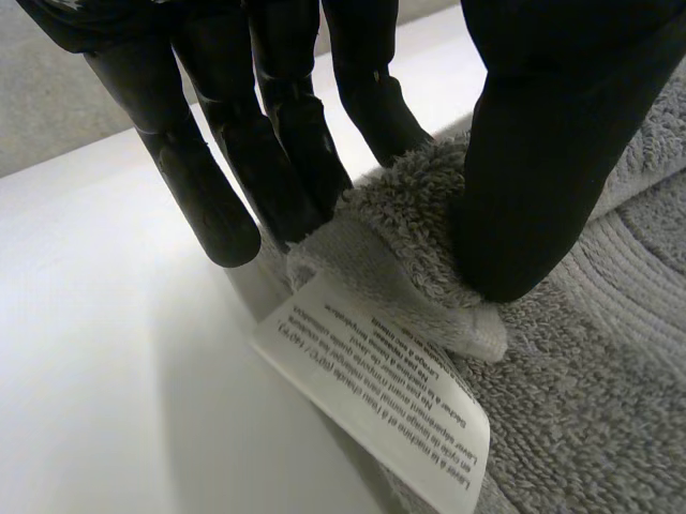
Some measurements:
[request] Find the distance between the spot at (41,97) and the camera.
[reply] 48.3 centimetres
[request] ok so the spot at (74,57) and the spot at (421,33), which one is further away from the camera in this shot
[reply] the spot at (421,33)
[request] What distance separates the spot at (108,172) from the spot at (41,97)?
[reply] 16.0 centimetres
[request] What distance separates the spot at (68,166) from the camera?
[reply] 46.3 centimetres
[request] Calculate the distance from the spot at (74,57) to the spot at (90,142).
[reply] 9.8 centimetres
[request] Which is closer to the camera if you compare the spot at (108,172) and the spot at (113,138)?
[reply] the spot at (108,172)
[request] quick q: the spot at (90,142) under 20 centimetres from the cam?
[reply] no
